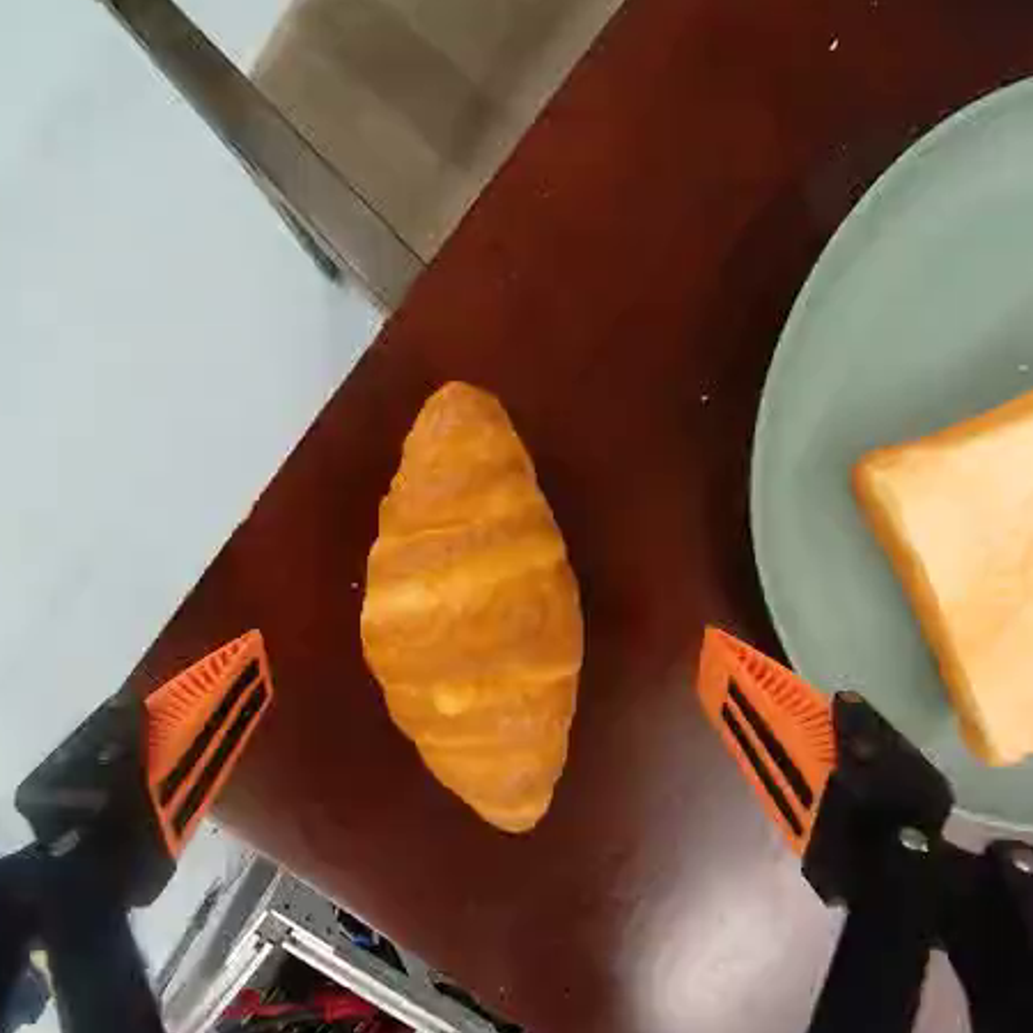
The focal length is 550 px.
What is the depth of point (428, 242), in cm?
44.9
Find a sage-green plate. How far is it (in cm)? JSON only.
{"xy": [1024, 239], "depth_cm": 17.7}
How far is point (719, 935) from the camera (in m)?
0.212
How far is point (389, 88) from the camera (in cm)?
43.3
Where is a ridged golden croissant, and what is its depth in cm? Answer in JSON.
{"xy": [469, 623], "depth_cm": 15.1}
